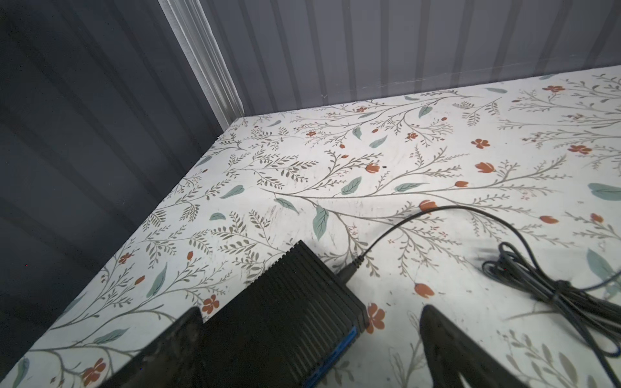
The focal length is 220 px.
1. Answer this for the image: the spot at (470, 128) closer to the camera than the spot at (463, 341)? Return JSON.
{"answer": false}
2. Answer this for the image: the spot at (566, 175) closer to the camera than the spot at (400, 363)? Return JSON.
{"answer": false}
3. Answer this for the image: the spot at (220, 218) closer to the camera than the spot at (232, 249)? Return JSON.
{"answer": false}
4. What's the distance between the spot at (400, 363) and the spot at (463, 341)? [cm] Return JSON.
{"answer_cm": 7.3}
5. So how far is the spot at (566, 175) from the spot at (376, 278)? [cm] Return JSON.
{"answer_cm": 18.6}
